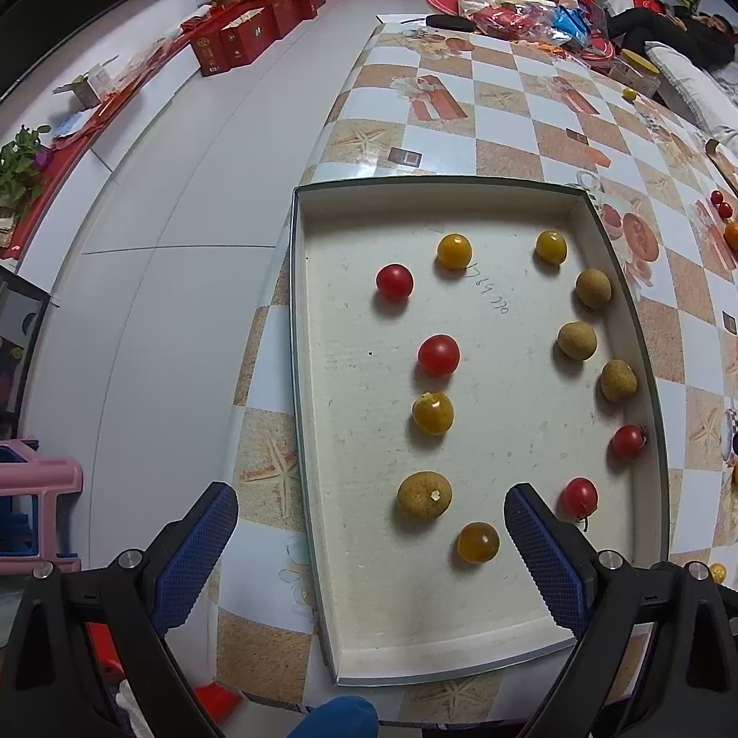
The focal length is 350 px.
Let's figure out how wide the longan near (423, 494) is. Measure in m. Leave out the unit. 0.027
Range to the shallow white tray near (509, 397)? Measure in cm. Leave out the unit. 19.4
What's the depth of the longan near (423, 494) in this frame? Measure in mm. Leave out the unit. 162
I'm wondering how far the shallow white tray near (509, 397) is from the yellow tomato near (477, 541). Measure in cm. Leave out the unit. 8.5
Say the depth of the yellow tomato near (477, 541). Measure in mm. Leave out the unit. 162
